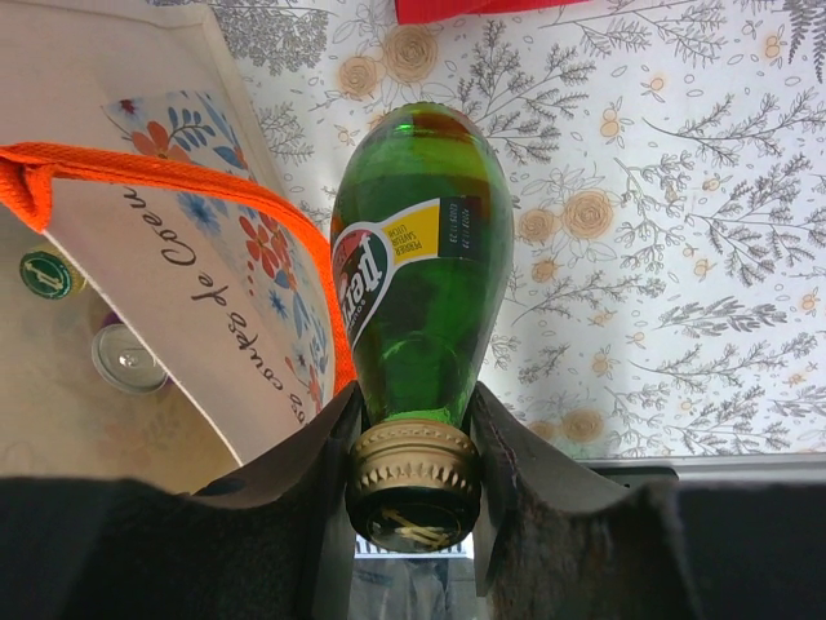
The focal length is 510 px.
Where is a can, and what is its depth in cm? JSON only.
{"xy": [121, 361], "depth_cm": 34.5}
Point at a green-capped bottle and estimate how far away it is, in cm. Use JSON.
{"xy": [422, 213], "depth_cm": 13.5}
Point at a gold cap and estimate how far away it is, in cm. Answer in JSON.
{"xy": [414, 487], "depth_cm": 9.7}
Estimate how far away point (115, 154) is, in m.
0.187
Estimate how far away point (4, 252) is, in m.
0.315
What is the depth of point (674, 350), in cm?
44.8
